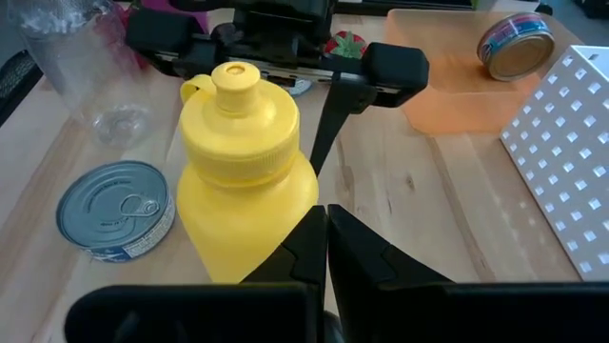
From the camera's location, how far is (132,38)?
7.23 inches

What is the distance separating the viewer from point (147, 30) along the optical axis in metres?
0.185

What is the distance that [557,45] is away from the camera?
17.37 inches

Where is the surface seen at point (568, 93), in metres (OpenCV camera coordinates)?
(0.249, -0.070, 0.286)

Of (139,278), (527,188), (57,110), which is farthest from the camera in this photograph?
(57,110)

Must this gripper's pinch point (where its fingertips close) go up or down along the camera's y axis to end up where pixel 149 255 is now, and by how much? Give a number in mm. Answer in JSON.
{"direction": "down", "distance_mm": 55}

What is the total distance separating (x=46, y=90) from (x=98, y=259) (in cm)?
26.0

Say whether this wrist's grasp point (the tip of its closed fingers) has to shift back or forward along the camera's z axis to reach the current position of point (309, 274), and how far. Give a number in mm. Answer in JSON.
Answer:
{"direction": "back", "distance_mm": 48}

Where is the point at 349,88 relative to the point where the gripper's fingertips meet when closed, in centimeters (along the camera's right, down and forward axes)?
(1.8, -6.8, 8.1)

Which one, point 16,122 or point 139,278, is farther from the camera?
point 16,122

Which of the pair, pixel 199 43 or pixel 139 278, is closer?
pixel 199 43

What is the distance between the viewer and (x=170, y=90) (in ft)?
1.293

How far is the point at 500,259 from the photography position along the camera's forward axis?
0.282 m

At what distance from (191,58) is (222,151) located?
0.118 meters

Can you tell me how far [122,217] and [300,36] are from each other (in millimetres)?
199

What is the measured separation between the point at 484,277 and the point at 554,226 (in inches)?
3.88

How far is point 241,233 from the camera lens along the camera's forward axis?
0.406 ft

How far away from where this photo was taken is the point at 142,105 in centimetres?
32.6

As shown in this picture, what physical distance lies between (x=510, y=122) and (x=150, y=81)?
448 millimetres

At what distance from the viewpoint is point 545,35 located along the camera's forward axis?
39.7cm

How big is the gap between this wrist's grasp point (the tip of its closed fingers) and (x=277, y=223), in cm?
2.6

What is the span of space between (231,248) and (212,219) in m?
0.014

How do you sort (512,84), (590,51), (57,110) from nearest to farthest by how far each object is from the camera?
(590,51) < (57,110) < (512,84)

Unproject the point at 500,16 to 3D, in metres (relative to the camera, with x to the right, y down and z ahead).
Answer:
(0.291, -0.224, 0.451)

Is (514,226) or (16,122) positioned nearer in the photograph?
(514,226)

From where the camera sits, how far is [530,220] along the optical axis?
309 millimetres

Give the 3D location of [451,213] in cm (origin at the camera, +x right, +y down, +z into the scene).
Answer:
(14.9, 4.5, 30.9)
